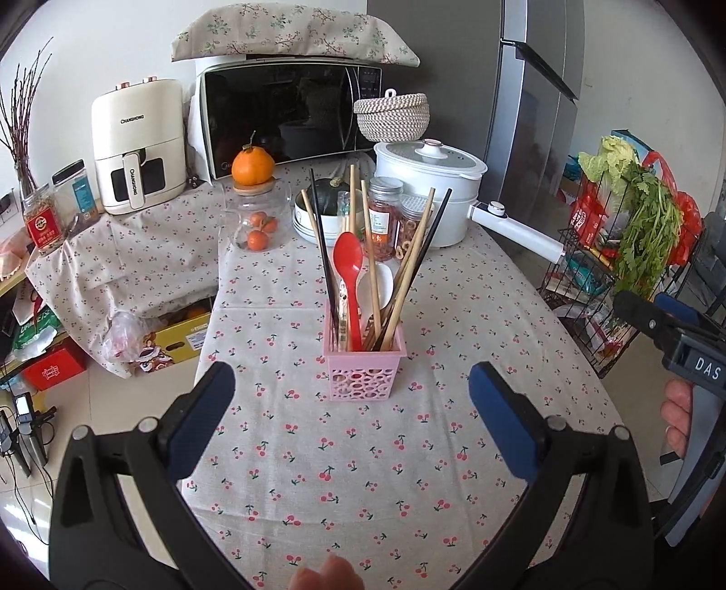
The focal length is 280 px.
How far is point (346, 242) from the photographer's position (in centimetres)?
24.4

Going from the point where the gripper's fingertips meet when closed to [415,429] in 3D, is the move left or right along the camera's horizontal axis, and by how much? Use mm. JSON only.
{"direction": "right", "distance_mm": 74}

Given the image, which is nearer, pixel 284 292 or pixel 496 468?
pixel 496 468

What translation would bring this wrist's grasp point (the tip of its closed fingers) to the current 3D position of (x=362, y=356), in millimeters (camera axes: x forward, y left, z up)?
(115, -11, -29)

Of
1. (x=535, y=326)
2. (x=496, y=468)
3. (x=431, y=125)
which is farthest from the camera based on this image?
(x=431, y=125)

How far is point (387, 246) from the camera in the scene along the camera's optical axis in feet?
1.64

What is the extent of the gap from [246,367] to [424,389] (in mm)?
229

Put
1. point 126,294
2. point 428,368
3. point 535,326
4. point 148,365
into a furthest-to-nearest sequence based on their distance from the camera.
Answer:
point 148,365, point 126,294, point 535,326, point 428,368

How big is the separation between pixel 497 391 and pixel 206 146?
1.997ft

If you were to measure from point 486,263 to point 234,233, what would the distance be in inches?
20.14

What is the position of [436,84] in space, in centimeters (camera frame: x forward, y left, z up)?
(63.5, -25.1, 58.9)

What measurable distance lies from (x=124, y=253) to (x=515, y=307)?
2.665 feet

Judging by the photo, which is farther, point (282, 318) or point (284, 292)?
point (284, 292)

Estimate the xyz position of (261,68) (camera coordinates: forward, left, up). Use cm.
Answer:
(41.9, 18.2, 44.2)

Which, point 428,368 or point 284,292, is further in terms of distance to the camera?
point 284,292

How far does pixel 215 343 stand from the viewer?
35.5cm

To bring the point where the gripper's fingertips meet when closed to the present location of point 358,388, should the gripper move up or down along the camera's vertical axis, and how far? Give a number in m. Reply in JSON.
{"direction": "down", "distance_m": 0.077}

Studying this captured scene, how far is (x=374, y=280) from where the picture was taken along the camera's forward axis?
27.3 cm

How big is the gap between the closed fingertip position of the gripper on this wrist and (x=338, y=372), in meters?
0.15

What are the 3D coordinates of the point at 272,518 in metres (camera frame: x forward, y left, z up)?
(0.194, 0.076, -0.228)

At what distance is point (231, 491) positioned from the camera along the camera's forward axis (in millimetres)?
210

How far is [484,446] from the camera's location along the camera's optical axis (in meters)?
0.26

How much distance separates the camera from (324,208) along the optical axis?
0.51 meters

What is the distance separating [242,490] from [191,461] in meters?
0.22

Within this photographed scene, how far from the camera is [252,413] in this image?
0.939 ft

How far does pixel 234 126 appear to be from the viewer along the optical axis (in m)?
0.47

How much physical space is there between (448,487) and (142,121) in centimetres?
77.6
